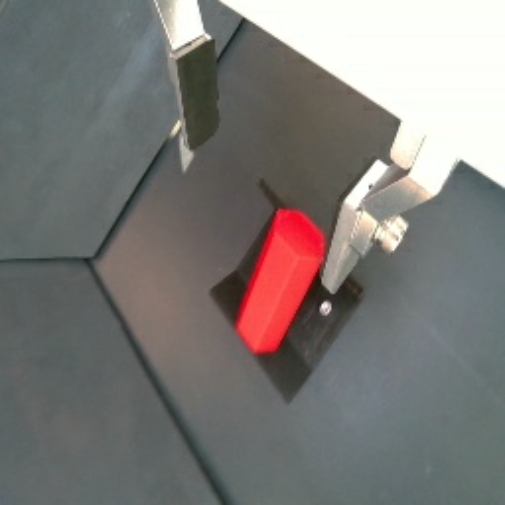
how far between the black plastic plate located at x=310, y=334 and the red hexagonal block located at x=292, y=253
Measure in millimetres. Around 106mm, point to point.
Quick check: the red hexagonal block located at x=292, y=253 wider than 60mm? No
